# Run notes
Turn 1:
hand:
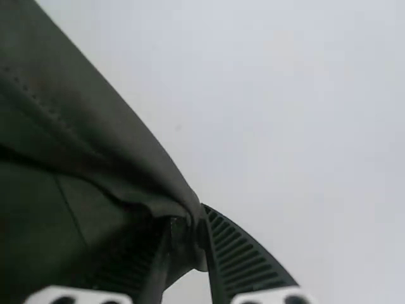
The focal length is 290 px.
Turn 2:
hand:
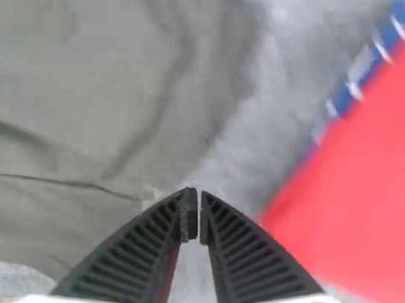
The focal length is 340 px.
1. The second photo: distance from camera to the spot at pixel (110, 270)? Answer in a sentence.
I'd say 0.089 meters.
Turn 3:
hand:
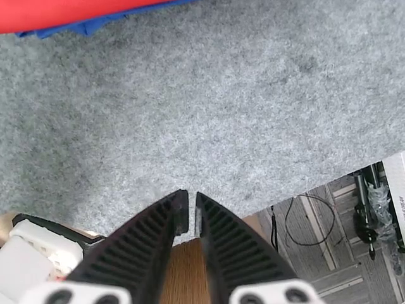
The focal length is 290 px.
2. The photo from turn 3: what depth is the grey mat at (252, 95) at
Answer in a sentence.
It's 0.215 meters away.
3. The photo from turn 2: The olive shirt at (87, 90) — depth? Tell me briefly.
Close to 0.205 meters.
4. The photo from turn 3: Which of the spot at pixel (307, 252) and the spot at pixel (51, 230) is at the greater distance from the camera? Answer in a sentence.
The spot at pixel (307, 252) is further away.
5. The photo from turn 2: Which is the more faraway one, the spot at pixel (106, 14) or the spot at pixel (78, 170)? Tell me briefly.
Probably the spot at pixel (78, 170).
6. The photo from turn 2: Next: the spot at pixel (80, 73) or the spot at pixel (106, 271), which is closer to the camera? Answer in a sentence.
The spot at pixel (106, 271) is closest.
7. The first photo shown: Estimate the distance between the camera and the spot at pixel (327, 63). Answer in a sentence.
It's roughly 0.265 meters from the lens.
